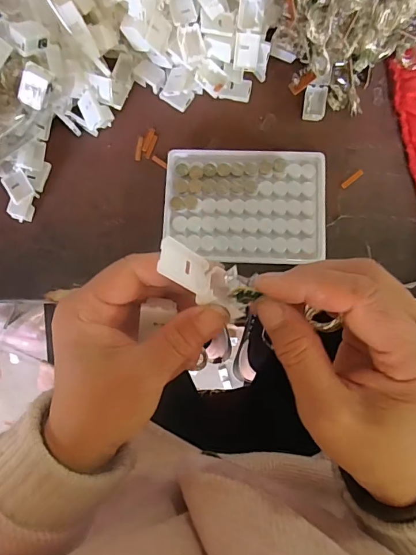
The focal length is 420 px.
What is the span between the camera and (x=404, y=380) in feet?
0.571

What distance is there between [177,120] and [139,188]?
71 mm

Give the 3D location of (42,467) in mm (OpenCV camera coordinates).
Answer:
(-88, 101, 224)

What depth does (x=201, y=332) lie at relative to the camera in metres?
0.204

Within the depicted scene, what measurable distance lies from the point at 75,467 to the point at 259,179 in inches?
9.81

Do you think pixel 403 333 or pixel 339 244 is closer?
pixel 403 333

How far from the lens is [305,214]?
344 millimetres

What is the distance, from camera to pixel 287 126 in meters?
0.363

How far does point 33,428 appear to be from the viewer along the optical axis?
9.14 inches

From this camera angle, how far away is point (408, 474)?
0.664ft

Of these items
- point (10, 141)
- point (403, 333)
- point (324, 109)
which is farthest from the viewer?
point (324, 109)

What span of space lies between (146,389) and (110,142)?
24.4 cm

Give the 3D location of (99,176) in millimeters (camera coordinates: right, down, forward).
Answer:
(-95, -89, 370)

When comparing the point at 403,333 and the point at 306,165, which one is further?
the point at 306,165

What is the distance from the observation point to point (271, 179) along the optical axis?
350 millimetres

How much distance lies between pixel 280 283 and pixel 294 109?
236 millimetres

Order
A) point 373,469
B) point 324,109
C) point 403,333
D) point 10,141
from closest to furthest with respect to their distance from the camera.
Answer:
point 403,333
point 373,469
point 10,141
point 324,109

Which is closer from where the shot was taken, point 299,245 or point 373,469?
point 373,469

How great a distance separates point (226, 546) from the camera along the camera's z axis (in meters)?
0.215

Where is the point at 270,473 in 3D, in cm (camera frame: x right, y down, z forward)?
(4.3, 13.5, 28.9)

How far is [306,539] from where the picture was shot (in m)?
0.209

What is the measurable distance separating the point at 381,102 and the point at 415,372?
280 millimetres

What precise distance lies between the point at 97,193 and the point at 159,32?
0.140 metres
